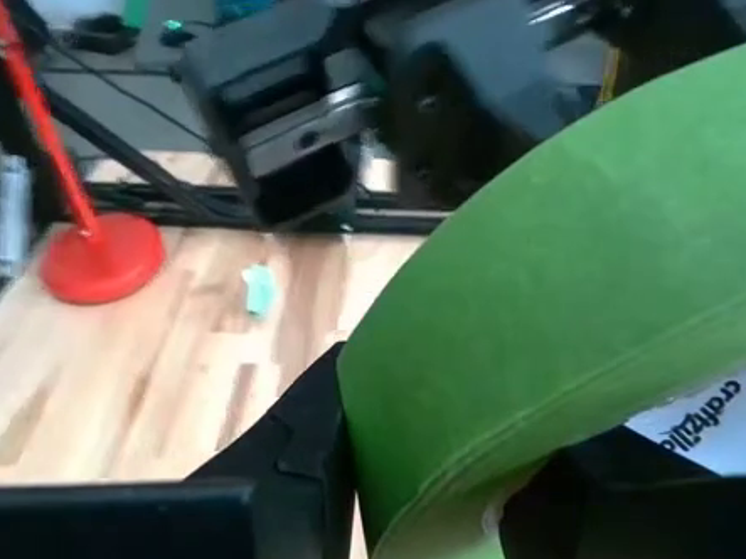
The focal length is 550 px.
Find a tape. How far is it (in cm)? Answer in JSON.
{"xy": [676, 250], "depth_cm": 5.1}
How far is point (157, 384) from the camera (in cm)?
57.3
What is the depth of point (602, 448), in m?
0.065
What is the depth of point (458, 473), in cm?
6.1
